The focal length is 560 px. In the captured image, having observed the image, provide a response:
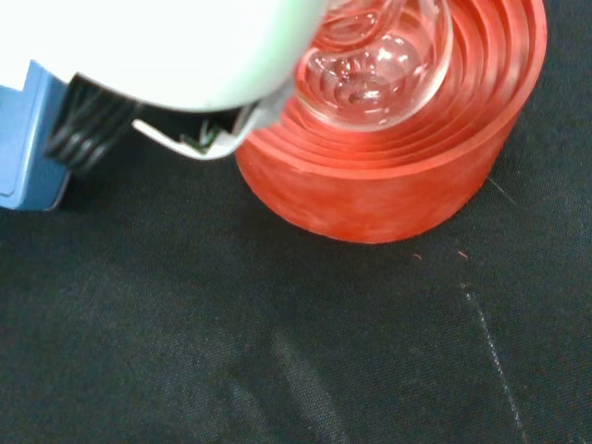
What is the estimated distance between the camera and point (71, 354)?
17.7 cm

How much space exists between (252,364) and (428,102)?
0.308 feet

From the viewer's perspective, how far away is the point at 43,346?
0.179 m

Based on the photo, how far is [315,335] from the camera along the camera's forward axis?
0.173 meters

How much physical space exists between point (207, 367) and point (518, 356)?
0.303 feet

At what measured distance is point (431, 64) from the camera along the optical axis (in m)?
0.161

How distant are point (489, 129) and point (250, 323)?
9.0cm

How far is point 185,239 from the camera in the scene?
0.188 m

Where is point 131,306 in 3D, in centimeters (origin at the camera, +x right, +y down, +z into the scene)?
(-5.3, 2.7, 18.1)

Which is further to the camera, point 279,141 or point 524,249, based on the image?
point 524,249

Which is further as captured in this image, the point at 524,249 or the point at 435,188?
the point at 524,249

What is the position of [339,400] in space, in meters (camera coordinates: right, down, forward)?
(0.012, 0.052, 0.166)

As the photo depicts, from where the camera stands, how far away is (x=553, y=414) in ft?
0.526

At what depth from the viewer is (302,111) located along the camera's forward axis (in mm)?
165

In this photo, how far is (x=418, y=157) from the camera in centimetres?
14.6

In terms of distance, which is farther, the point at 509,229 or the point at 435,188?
the point at 509,229

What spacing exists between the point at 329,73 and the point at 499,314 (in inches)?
3.46

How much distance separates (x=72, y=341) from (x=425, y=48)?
0.138 m

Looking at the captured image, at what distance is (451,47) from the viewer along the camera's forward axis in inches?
6.34

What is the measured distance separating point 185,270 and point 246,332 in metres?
0.029

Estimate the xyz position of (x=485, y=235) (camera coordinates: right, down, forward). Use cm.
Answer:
(6.0, 0.4, 18.1)
